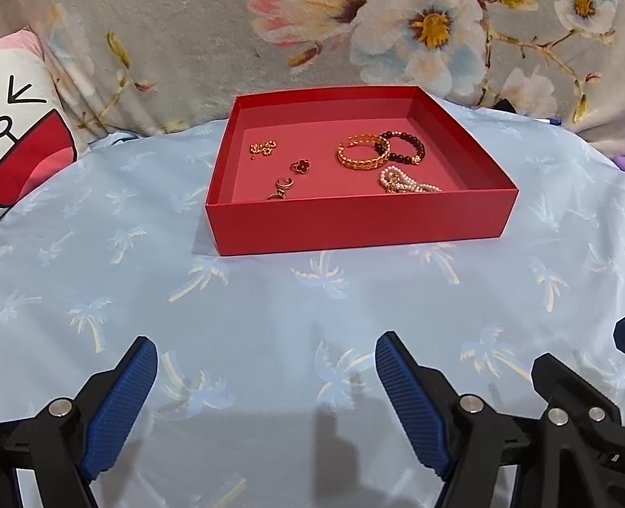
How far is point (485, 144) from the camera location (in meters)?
0.373

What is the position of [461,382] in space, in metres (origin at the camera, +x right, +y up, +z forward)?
(0.082, -0.068, 0.159)

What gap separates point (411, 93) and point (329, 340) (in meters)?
0.357

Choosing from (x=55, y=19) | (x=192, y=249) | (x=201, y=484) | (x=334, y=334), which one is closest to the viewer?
(x=201, y=484)

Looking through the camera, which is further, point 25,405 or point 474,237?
point 474,237

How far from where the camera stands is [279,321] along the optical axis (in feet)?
0.648

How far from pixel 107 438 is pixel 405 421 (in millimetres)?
81

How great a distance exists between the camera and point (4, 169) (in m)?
0.299

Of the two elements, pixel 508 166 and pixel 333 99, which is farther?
pixel 333 99

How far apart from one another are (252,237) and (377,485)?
0.180m

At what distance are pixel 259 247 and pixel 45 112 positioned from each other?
424 millimetres

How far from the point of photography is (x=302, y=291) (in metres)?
0.218

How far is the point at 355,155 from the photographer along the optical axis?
35.5 cm

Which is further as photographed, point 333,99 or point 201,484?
point 333,99

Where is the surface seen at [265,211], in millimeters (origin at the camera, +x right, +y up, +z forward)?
(-31, 28, 223)

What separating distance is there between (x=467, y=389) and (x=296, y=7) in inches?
18.54

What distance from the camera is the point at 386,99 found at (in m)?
0.401

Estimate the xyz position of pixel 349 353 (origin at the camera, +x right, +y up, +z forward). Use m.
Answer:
(0.021, -0.054, 0.179)

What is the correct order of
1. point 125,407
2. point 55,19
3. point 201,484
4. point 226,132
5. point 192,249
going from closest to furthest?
point 125,407
point 201,484
point 192,249
point 226,132
point 55,19

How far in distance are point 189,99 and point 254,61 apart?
0.122 meters

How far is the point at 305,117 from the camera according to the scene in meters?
0.411

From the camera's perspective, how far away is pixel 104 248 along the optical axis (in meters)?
0.257

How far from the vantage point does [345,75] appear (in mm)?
457
